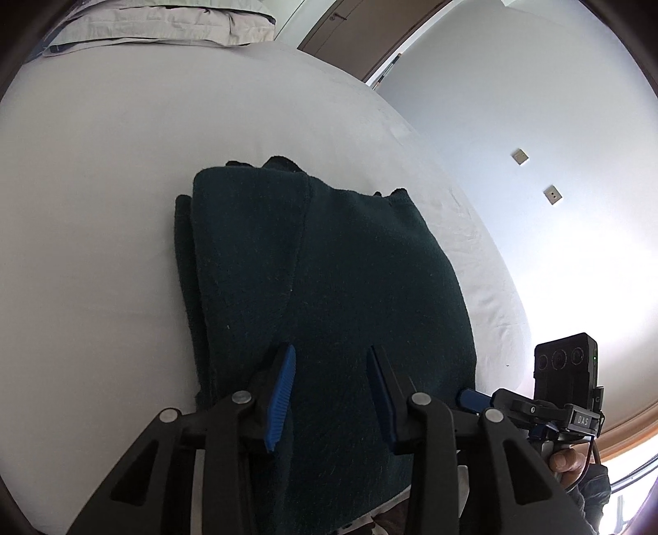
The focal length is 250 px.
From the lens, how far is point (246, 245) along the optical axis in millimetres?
136

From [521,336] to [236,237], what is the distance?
1.886ft

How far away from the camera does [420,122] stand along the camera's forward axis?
1813mm

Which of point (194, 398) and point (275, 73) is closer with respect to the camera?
point (194, 398)

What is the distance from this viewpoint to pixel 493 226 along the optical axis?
4.348 feet

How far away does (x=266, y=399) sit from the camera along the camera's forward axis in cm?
7.7

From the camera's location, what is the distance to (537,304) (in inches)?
42.91

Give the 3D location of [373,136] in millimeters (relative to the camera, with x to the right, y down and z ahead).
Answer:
(104, -350, 517)

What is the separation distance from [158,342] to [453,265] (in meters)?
0.40

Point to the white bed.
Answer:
(103, 185)

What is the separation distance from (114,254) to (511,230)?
1.70 metres

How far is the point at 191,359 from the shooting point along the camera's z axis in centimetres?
11.7

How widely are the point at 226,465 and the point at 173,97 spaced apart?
1.240ft

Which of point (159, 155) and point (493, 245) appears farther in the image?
point (493, 245)

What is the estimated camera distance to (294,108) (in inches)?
14.48

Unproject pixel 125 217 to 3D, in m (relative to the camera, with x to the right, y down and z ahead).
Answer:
(-0.139, -0.046, 0.127)

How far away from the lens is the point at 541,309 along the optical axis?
1064mm

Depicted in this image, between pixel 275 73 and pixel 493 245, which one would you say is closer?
pixel 275 73
